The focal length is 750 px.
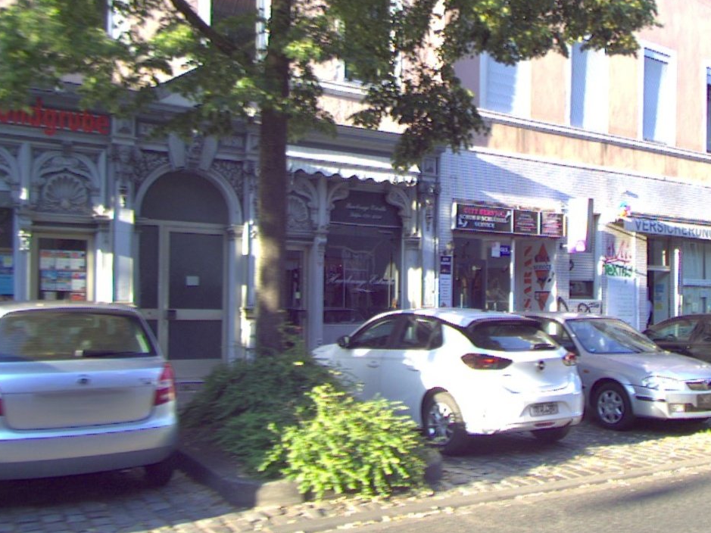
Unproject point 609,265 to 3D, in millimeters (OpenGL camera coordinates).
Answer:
(5935, 24, -17313)

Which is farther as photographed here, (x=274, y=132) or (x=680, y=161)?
(x=680, y=161)

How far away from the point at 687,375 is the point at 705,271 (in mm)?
11557

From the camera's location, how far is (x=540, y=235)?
16686 millimetres

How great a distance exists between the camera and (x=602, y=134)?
1718 cm

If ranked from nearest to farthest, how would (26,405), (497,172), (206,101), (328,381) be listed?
(26,405), (206,101), (328,381), (497,172)

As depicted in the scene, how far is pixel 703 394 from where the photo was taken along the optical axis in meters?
8.79

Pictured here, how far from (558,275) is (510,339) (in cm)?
937

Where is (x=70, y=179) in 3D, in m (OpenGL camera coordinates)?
(-4.38, 1.27, -11.62)

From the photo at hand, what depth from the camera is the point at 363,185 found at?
14.4 m

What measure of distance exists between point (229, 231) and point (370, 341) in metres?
4.80

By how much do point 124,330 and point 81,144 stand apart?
18.6 ft

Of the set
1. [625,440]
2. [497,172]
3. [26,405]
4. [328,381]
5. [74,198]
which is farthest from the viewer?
[497,172]

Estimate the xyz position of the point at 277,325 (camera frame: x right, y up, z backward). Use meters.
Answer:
(-0.77, -0.56, -7.43)

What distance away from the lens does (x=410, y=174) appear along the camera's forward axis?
1435cm

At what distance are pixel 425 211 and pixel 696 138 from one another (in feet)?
29.2

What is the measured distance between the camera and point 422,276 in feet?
47.9

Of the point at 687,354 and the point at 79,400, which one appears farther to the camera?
the point at 687,354

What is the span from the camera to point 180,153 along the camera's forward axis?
12.2 metres

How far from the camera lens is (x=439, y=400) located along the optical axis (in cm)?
757

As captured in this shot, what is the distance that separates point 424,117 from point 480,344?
304 cm

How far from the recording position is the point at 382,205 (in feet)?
47.7
